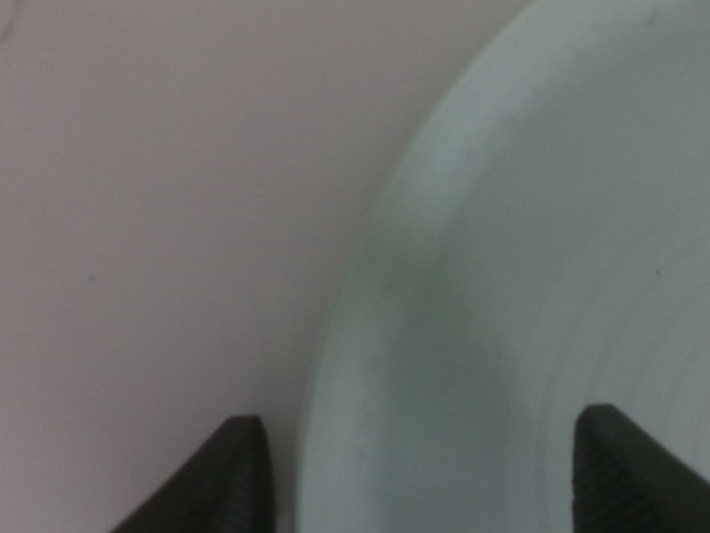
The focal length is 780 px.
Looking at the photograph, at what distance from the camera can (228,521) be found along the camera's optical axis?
0.316ft

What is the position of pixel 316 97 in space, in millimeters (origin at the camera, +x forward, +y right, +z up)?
(133, -6, 29)

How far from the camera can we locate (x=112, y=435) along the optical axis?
12.8 centimetres

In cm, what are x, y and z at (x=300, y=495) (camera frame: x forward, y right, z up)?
(12.5, -0.9, -3.7)

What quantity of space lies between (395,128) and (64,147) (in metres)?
0.053

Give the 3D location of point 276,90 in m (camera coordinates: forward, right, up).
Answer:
(0.133, -0.013, 0.030)

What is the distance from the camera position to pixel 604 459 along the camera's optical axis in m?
0.100

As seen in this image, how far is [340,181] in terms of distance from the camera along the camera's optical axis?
0.133m

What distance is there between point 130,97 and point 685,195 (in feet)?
0.316

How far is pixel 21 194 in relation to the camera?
128 millimetres

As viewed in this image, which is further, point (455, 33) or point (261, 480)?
point (455, 33)

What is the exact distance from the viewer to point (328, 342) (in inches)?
5.06

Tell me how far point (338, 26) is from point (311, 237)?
0.036 metres

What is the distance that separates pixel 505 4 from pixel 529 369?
0.063 meters

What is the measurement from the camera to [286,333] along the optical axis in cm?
13.1

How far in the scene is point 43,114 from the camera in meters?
0.129

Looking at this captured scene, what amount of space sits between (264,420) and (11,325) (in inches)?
1.66

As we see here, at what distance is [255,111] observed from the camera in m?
0.132
